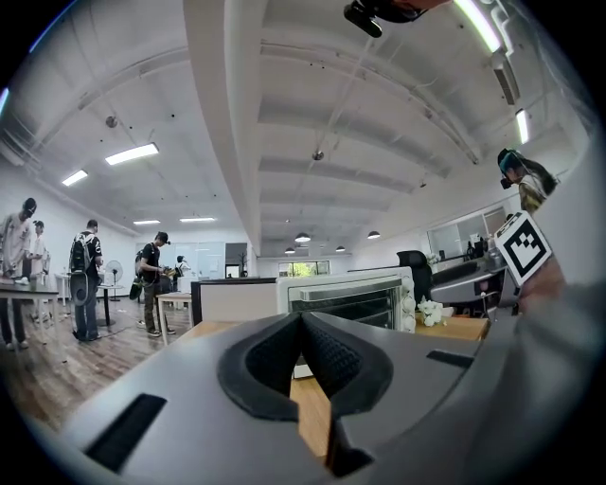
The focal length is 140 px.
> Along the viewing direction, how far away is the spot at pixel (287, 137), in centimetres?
243 cm
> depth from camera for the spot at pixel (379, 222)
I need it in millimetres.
5724 mm
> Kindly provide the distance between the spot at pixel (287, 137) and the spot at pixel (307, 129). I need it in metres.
0.43 m
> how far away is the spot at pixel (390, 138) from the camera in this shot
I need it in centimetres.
229 cm
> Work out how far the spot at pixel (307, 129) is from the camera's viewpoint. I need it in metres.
2.23 m
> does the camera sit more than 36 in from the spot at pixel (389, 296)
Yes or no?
no
